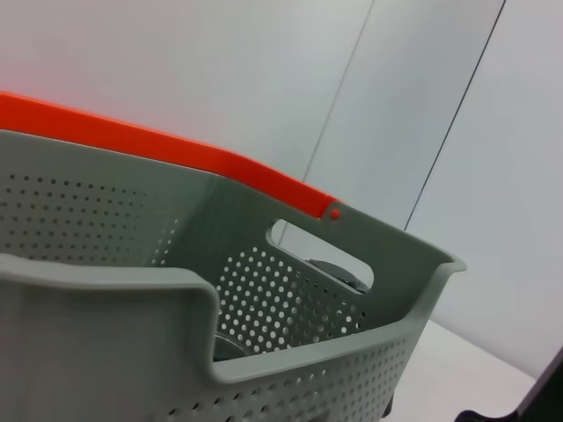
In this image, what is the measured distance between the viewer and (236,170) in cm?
49.8

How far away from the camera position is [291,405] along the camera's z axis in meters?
0.23

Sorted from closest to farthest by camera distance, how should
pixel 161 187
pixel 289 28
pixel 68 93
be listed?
1. pixel 68 93
2. pixel 161 187
3. pixel 289 28

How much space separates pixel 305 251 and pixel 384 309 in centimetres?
35.3

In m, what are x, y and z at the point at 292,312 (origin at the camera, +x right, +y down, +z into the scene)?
(0.014, 0.085, 0.461)

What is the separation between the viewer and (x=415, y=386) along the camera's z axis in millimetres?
633

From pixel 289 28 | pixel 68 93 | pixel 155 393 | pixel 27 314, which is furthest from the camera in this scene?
pixel 289 28

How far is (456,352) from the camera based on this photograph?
80.8cm

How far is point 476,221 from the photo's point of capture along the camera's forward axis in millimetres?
898

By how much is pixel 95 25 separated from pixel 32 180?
0.397 feet

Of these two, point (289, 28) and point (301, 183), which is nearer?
point (301, 183)

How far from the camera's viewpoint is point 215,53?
0.48 meters

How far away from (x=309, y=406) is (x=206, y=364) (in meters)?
0.10

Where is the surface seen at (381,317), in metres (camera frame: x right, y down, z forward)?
(0.080, 0.079, 0.410)

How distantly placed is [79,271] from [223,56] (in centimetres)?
39.6

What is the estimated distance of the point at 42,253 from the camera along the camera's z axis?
1.351ft

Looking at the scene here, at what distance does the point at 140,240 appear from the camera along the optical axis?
47.0 cm

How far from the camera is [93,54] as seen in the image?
15.77 inches

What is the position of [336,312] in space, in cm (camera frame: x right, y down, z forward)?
(4.9, 8.0, 43.6)

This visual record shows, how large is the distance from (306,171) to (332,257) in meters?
0.20

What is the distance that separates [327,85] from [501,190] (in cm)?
41.0

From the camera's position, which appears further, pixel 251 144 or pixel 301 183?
pixel 251 144
